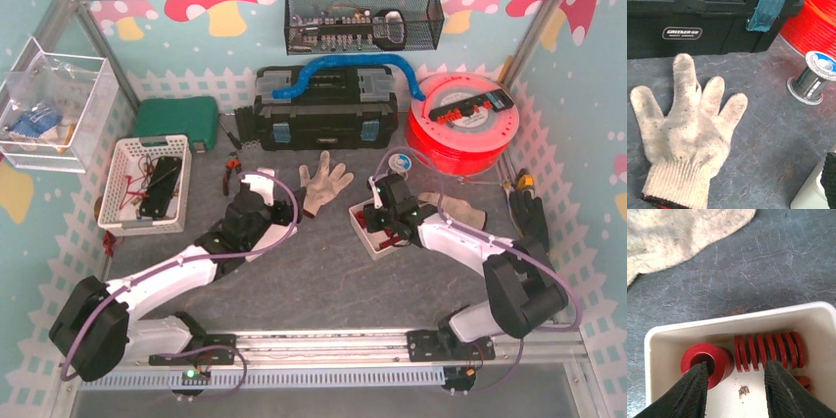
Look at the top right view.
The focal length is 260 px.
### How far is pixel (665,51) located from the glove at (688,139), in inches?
That's roughly 6.8 inches.

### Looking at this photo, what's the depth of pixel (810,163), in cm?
36.4 centimetres from the camera.

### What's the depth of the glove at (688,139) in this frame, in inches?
11.4 inches or so.

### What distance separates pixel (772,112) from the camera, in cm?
It's 40.7 centimetres away.

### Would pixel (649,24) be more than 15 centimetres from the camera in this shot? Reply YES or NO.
YES.

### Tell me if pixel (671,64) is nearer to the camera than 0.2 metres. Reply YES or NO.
NO.

